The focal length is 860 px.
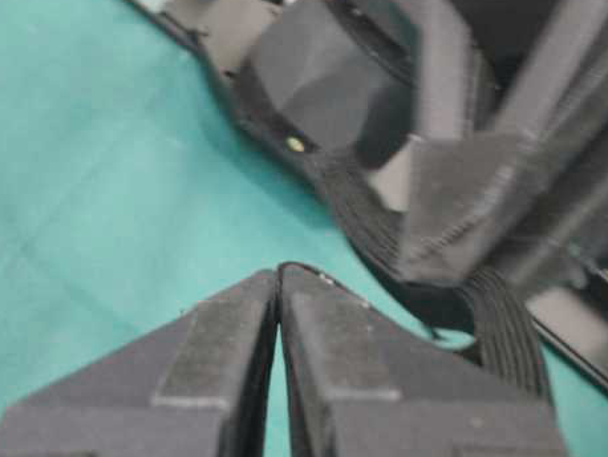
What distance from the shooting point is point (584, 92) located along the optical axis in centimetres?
14.3

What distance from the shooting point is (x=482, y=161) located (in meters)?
0.138

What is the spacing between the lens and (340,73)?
0.575m

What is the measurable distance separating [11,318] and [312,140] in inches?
11.29

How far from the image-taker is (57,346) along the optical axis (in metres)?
0.365

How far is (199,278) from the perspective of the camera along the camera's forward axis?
45.6 centimetres

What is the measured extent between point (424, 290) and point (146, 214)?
13.36 inches

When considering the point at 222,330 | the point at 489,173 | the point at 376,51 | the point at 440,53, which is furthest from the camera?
the point at 376,51

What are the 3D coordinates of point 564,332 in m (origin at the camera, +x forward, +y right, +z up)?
(0.715, 0.215, -0.086)

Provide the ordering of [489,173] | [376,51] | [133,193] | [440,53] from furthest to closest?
[376,51], [133,193], [440,53], [489,173]

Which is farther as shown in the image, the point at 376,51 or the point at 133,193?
the point at 376,51

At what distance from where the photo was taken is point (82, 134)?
0.471 m

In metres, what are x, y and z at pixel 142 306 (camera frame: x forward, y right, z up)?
(0.415, -0.078, -0.038)

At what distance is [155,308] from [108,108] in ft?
0.468

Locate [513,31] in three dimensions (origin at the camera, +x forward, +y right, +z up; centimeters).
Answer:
(16.4, 3.9, 3.7)

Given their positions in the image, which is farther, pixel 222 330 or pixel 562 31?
pixel 562 31

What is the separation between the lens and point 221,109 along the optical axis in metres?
0.585

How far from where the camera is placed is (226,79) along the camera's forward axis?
582mm

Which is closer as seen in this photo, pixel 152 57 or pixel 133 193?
pixel 133 193

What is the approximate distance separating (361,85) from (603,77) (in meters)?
0.436

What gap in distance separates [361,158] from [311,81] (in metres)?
0.067

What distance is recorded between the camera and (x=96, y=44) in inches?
21.16

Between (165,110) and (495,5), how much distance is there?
1.308ft
